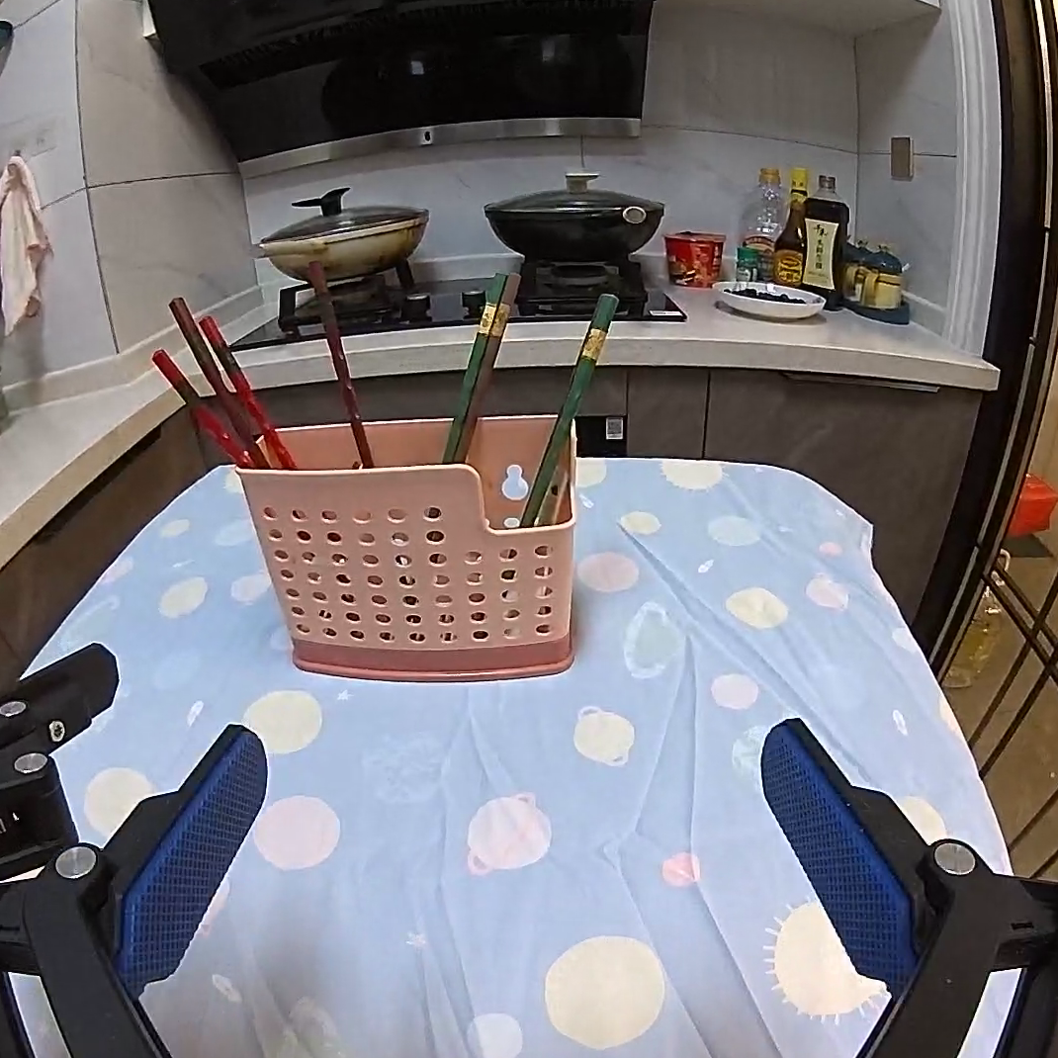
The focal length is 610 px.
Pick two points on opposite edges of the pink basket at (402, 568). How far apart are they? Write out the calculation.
Actual size ≈ 15.7 cm
Edge pixels: (405, 421), (413, 679)
Size in pixels = √((413 − 405)² + (679 − 421)²) = 258 px
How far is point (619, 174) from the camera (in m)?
1.132
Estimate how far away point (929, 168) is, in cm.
77.0
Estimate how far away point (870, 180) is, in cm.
100.2
